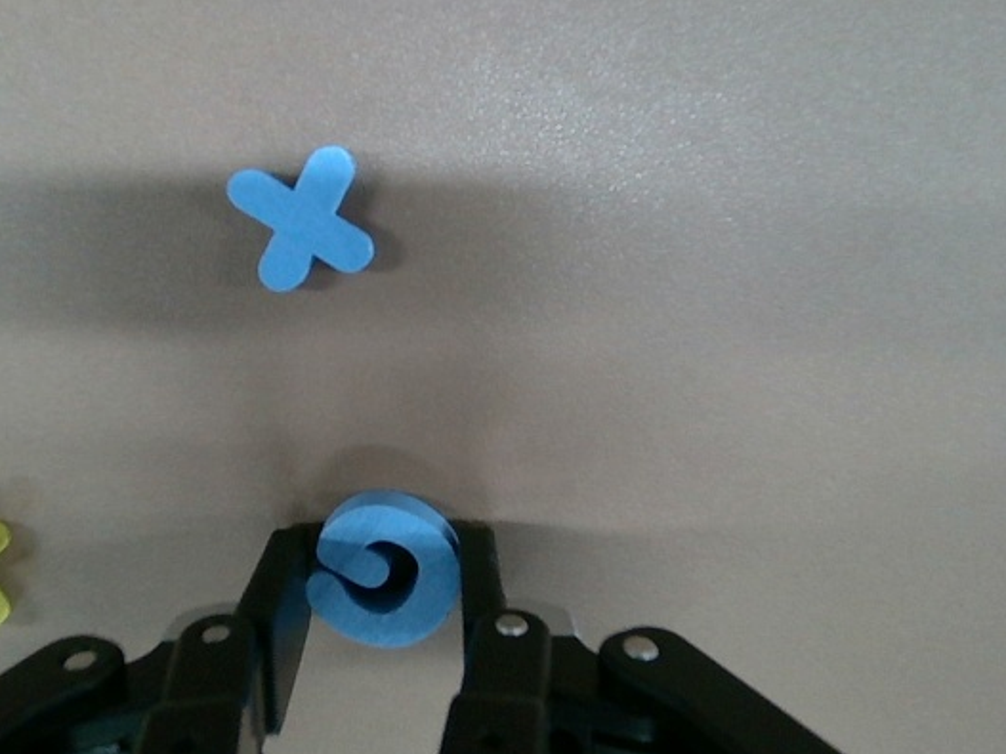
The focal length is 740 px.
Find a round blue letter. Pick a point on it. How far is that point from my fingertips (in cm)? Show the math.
Where the fingertips would meet: pixel (381, 573), depth ≈ 16.4 cm
Round blue letter: pixel (382, 569), depth ≈ 15.0 cm
Forward = object depth - fingertip depth = 15.0 - 16.4 = -1.4 cm
Right of the fingertips ≈ 0.1 cm
Down from the fingertips ≈ -0.6 cm
Distance = √(forward² + right² + down²) = √((-1.4)² + 0.1² + (-0.6)²) = 1.5 cm
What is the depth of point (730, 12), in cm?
14.0
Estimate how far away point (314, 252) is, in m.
0.14
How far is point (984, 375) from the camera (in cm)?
15.2
